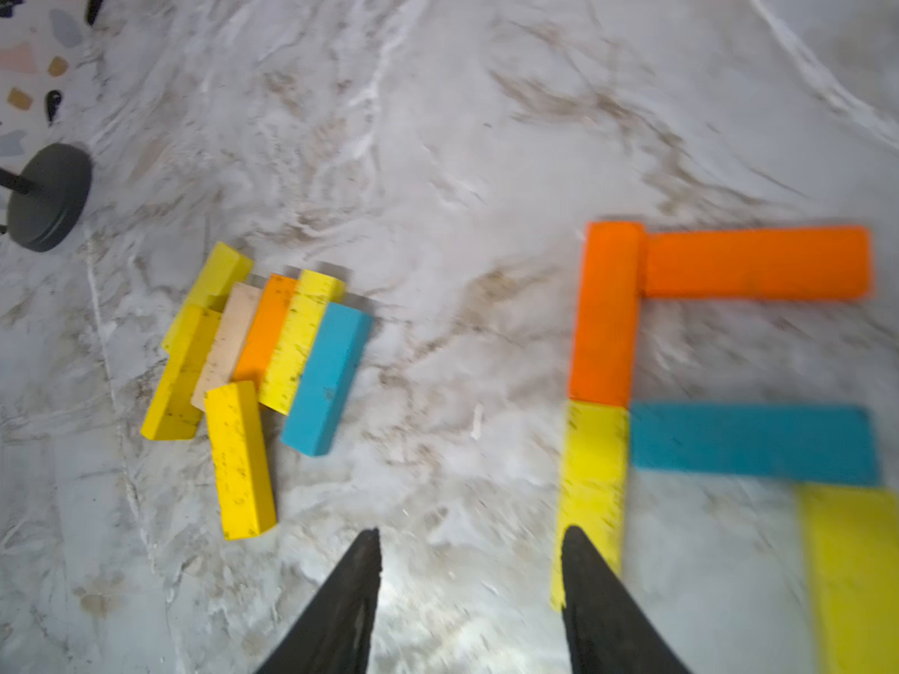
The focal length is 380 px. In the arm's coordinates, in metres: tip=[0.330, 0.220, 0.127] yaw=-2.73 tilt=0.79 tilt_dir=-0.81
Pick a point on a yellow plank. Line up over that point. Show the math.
Yellow plank: at (593, 478)
Spot straight below the gripper: (544, 497)
Error right in the image ≈ 0.025 m
Error up in the image ≈ 0.010 m
Image right, in the arm's axes = (cos(yaw), sin(yaw)) = (cos(-2.73), sin(-2.73)) = (-0.916, -0.400)
Image up, in the arm's axes = (-sin(yaw), cos(yaw)) = (0.400, -0.916)
Move = error right × image right + error up × image up = 0.025 × (-0.916, -0.400) + 0.010 × (0.400, -0.916) = (-0.019, -0.019) m
New position = tip + move = (0.330, 0.220) + (-0.019, -0.019) = (0.311, 0.201) m
Distance to move = √((-0.019)² + (-0.019)²) = 0.027 m
Lined up before moving (within 0.02 m)? 0.027 ≥ 0.02, so no
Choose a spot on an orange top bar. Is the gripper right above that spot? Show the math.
Orange top bar: at (756, 261)
Spot straight below the gripper: (544, 497)
Error right in the image ≈ 0.104 m
Error up in the image ≈ 0.101 m
Image right, in the arm's axes = (cos(yaw), sin(yaw)) = (cos(-2.73), sin(-2.73)) = (-0.916, -0.400)
Image up, in the arm's axes = (-sin(yaw), cos(yaw)) = (0.400, -0.916)
Move = error right × image right + error up × image up = 0.104 × (-0.916, -0.400) + 0.101 × (0.400, -0.916) = (-0.055, -0.134) m
New position = tip + move = (0.330, 0.220) + (-0.055, -0.134) = (0.275, 0.086) m
Distance to move = √((-0.055)² + (-0.134)²) = 0.145 m
Lined up (within 0.02 m)? 0.145 ≥ 0.02, so no
